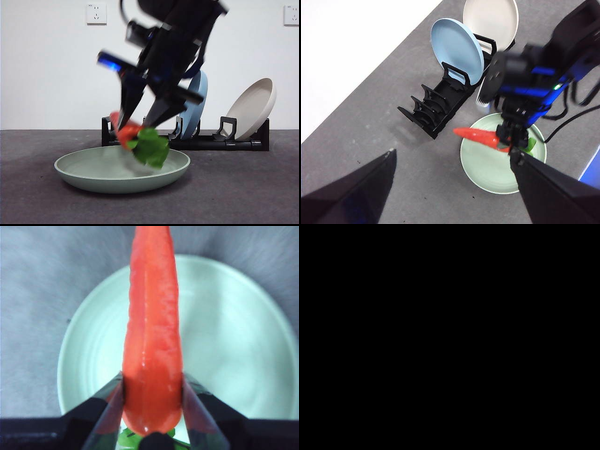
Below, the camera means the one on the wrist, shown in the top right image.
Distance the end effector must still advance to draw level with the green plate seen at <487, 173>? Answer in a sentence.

The along-axis distance from the fingertips to the green plate seen at <487, 173> works out to 315 mm.

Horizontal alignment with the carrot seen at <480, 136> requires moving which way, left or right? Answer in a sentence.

In the photo, the carrot seen at <480, 136> is found to the right of the gripper.

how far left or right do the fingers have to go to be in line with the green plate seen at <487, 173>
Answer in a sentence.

The arm's lateral step to align the jaws with the green plate seen at <487, 173> is 82 mm right.

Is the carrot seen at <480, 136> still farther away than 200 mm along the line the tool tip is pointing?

Yes

